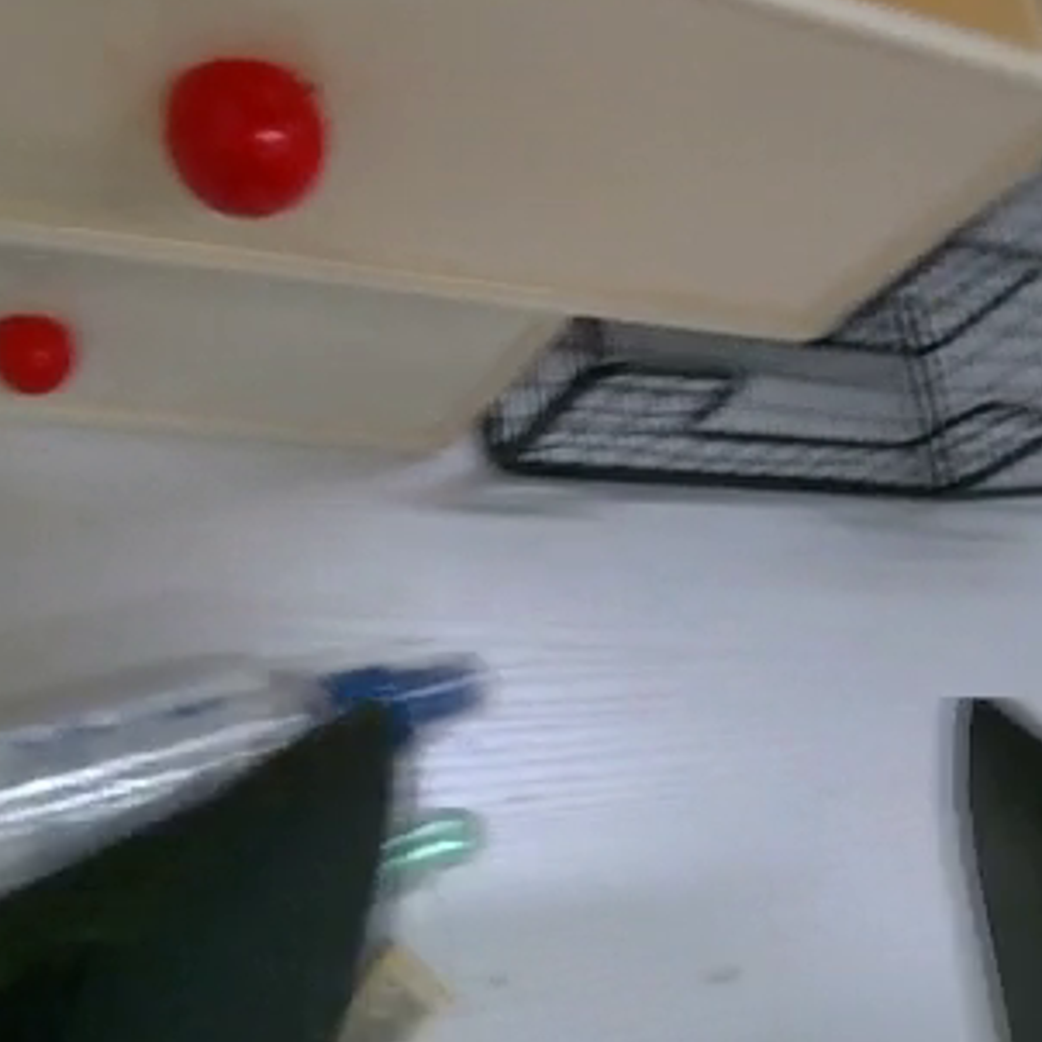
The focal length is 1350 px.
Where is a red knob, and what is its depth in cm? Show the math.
Position in the image: (246, 129)
Endpoints: (167, 138), (326, 138)
Span in the image = 326 - 167 = 159 px
Actual span: about 1.8 cm
Distance from the camera = focal length * actual span / span in the image = 1350 * 1.8 / 159 = 15.3 cm
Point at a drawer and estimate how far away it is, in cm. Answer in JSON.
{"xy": [667, 43], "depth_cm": 16.5}
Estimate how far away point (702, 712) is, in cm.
41.3
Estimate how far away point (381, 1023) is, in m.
0.32
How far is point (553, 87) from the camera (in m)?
0.17
